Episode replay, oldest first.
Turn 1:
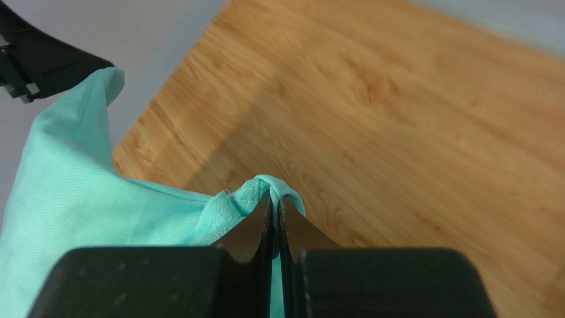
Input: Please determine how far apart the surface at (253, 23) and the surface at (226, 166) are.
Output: 31.0 cm
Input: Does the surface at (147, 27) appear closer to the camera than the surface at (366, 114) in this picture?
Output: No
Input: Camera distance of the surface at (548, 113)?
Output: 34.4 cm
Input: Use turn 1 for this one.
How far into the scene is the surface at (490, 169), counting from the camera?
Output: 35.5 cm
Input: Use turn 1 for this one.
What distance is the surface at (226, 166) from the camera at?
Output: 53.6 cm
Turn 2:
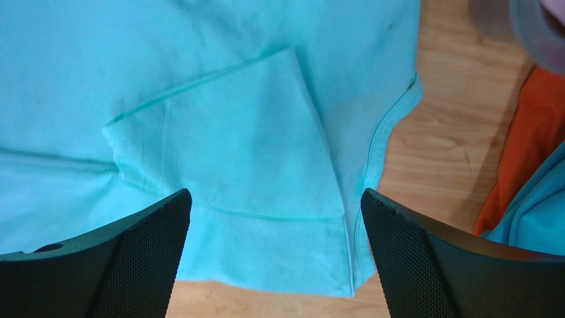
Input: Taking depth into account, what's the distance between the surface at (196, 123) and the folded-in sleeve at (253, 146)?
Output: 4.9 cm
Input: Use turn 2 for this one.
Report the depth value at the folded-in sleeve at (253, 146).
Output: 23.3 cm
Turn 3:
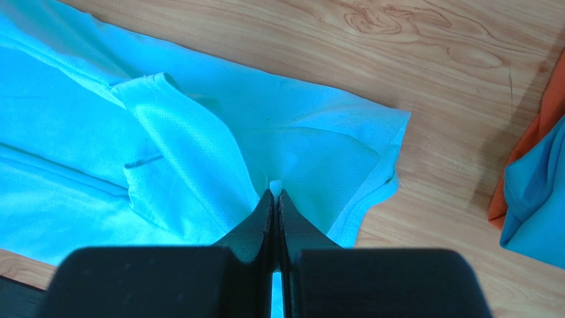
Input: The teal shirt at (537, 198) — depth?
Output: 19.8 cm
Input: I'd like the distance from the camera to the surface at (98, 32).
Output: 24.3 cm
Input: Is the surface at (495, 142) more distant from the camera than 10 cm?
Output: Yes
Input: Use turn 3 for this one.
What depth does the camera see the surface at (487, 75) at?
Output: 22.8 cm
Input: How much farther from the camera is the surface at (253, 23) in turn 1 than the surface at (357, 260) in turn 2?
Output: 32.9 cm
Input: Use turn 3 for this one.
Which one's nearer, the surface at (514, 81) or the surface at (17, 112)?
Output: The surface at (514, 81)
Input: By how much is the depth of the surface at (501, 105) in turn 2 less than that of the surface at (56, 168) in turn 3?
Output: 5.9 cm
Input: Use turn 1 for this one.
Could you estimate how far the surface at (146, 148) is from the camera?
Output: 64.7 cm
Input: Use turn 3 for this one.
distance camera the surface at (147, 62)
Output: 24.5 cm
